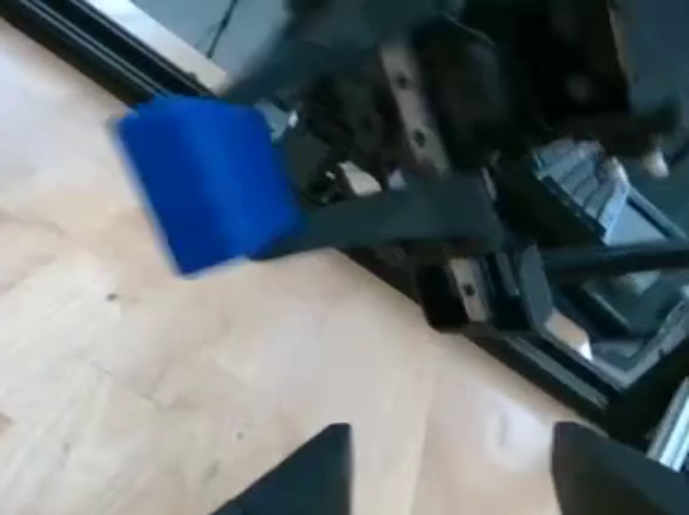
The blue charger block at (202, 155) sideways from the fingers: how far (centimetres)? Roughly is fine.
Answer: Maybe 5 cm left.
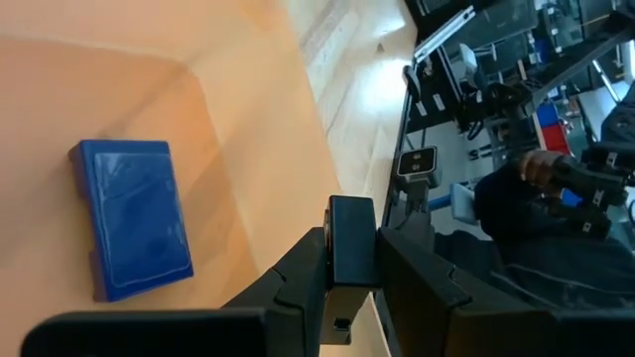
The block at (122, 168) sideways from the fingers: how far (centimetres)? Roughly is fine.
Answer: Maybe 9 cm left.
